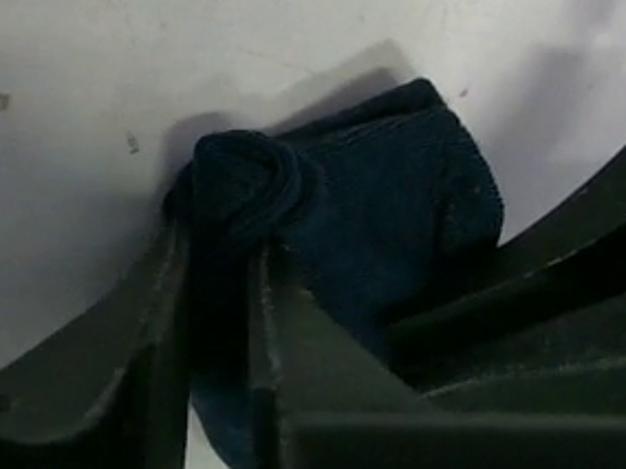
Prompt: Give me the range from the camera to the spot at pixel (109, 113).
Response: approx. 0.132m

Prompt: So how far away from us is the spot at pixel (457, 243) in this picture?
Response: approx. 0.186m

Prompt: What depth does the camera see the spot at pixel (406, 366) at?
Response: approx. 0.180m

Prompt: Camera distance of the spot at pixel (402, 157)?
Response: approx. 0.173m

Prompt: Say which is more distant from the camera: the spot at pixel (60, 271) or the spot at pixel (382, 9).
Response: the spot at pixel (382, 9)

Prompt: Find the distance between the spot at pixel (362, 95) and the camera.
Response: approx. 0.180m

